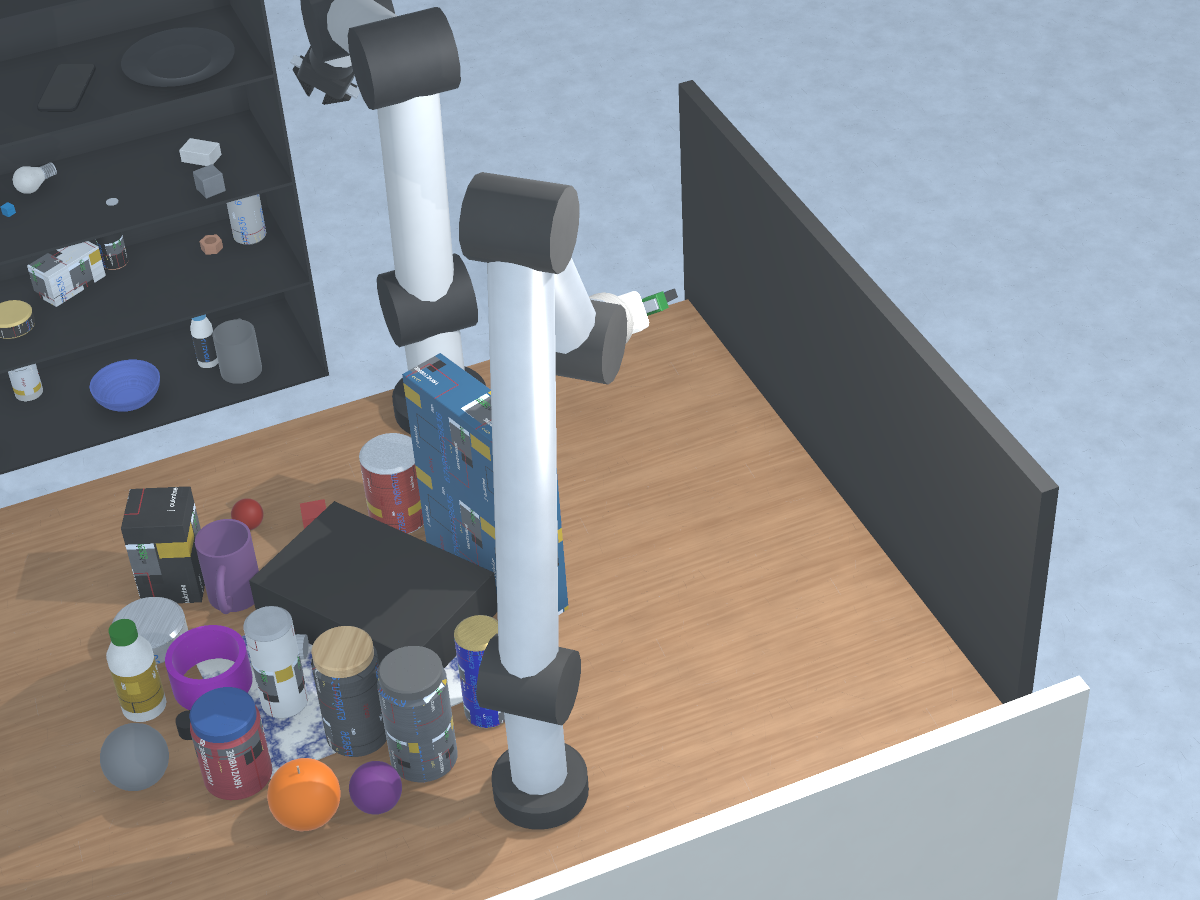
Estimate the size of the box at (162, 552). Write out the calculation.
Physical size: about 13.3 cm
Edge pixels: (158, 488), (165, 597)
Apparent size = sqrt((165 - 158)^2 + (597 - 488)^2) = 109 px
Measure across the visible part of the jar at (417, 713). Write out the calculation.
Physical size: about 7.2 cm
Edge pixels: (383, 718), (450, 709)
Apparent size = sqrt((450 - 383)^2 + (718 - 709)^2) = 68 px
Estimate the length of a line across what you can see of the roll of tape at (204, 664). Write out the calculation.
Physical size: about 8.9 cm
Edge pixels: (169, 675), (246, 652)
Apparent size = sqrt((246 - 169)^2 + (675 - 652)^2) = 80 px
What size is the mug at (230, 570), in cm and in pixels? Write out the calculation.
Physical size: about 11.0 cm
Edge pixels: (218, 520), (240, 610)
Apparent size = sqrt((240 - 218)^2 + (610 - 520)^2) = 93 px
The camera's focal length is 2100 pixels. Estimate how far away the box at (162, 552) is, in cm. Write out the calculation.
Depth = focal length * physical size / apparent size = 2100 * 13.3 / 109 = 256.2 cm
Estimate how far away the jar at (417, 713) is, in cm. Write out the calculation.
Depth = focal length * physical size / apparent size = 2100 * 7.2 / 68 = 222.4 cm
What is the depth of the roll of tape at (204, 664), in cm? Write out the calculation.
Depth = focal length * physical size / apparent size = 2100 * 8.9 / 80 = 233.6 cm
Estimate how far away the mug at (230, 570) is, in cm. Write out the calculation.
Depth = focal length * physical size / apparent size = 2100 * 11.0 / 93 = 248.4 cm
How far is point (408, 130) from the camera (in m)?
2.395
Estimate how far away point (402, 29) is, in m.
2.326
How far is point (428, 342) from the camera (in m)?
2.635
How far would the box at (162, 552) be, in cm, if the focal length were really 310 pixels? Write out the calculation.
Depth = focal length * physical size / apparent size = 310 * 13.3 / 109 = 37.8 cm
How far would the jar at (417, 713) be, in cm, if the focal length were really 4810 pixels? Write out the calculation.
Depth = focal length * physical size / apparent size = 4810 * 7.2 / 68 = 509.3 cm
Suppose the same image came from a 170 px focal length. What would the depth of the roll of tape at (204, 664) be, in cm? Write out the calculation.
Depth = focal length * physical size / apparent size = 170 * 8.9 / 80 = 18.9 cm
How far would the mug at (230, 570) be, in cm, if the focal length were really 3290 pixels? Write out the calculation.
Depth = focal length * physical size / apparent size = 3290 * 11.0 / 93 = 389.1 cm
